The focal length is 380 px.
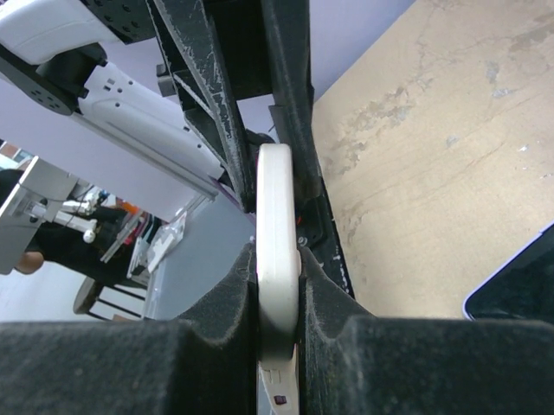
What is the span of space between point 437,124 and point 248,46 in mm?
350

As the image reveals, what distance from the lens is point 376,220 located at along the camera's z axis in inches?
18.03

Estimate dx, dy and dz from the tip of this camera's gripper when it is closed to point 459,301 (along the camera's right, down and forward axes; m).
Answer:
(0.161, 0.066, 0.179)

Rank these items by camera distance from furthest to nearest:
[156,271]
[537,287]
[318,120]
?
[156,271]
[318,120]
[537,287]

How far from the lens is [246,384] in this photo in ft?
0.24

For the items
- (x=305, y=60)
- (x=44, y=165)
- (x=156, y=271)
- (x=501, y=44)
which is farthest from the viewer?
(x=44, y=165)

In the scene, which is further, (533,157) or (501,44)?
(501,44)

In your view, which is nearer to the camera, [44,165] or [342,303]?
[342,303]

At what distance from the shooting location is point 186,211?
39.31 inches

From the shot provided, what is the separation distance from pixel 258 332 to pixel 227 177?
1.422 ft

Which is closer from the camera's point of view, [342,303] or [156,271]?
[342,303]

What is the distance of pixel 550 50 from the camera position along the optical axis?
0.38 metres

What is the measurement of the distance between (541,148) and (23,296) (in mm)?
2988

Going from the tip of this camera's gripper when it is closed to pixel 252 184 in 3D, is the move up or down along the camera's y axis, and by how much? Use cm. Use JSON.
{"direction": "up", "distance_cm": 2.6}

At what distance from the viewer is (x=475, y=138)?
1.313 ft

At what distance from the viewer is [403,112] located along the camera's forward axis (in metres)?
0.52

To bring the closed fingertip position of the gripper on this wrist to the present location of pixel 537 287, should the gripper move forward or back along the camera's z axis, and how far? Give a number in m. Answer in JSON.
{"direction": "forward", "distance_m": 0.125}

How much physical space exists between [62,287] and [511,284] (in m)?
2.98

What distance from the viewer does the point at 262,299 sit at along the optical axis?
103 millimetres

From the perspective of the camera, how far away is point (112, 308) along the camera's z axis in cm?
242.6

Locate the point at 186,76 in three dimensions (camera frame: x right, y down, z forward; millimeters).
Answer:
(-42, -62, 178)

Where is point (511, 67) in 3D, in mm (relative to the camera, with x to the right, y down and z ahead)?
(258, -155, 409)

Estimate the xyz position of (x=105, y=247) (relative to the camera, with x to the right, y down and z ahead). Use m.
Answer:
(-0.780, 0.183, 1.711)

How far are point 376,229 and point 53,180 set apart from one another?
1.11 meters

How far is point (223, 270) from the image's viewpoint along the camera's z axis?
0.69 m

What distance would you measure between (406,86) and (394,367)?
1.880ft

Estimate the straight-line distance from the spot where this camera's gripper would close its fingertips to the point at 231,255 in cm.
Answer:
56.1
